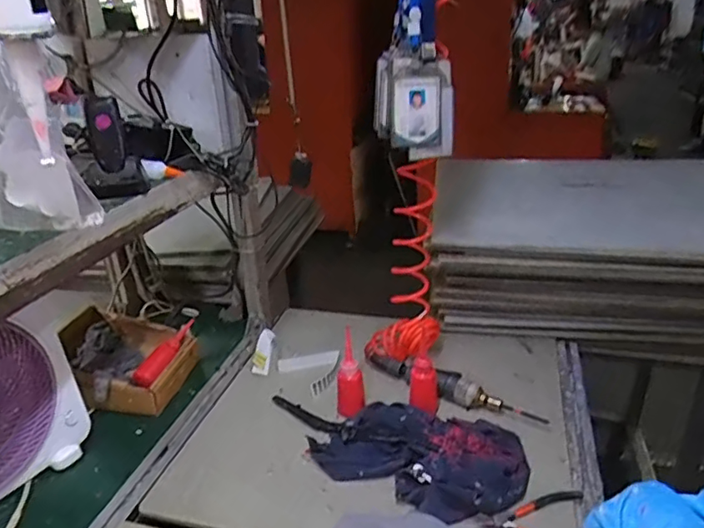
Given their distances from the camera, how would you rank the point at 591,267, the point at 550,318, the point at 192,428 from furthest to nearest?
the point at 550,318 > the point at 591,267 > the point at 192,428

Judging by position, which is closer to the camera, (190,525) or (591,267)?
(190,525)

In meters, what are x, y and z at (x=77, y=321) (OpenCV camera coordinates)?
(-0.516, 0.108, 1.048)

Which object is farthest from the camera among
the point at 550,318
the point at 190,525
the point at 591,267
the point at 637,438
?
the point at 637,438

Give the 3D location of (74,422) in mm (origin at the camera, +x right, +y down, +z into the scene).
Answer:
(-438, 250, 879)

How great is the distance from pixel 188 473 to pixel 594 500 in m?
0.601

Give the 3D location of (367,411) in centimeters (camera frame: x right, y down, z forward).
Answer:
(2.6, 24.7, 93.2)

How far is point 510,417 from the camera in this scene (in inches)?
37.11

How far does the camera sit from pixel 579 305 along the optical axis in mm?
1127

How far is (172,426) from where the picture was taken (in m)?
0.952

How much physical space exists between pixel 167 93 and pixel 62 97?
463 mm

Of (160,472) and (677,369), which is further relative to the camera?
(677,369)

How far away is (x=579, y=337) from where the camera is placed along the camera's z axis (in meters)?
1.189

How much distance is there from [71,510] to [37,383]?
18.8cm

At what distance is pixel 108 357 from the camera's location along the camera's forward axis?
1011 mm

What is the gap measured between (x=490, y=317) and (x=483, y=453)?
1.278 feet

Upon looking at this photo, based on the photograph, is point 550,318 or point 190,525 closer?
point 190,525

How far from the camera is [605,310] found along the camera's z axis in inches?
44.40

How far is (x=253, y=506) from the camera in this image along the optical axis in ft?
2.565

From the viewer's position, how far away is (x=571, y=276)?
3.512 ft

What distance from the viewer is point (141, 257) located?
1252 millimetres

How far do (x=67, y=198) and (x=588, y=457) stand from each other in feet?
2.679

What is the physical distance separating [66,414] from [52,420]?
2.3cm
